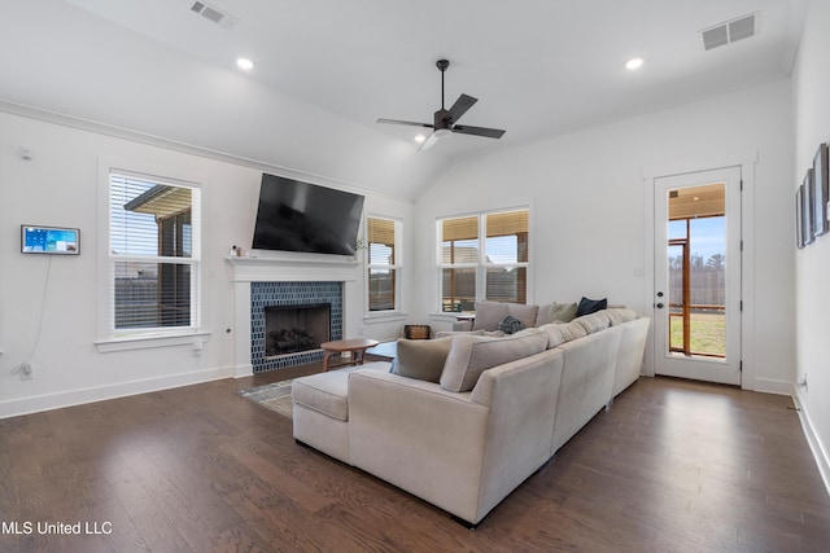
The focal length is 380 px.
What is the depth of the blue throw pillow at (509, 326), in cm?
503.1
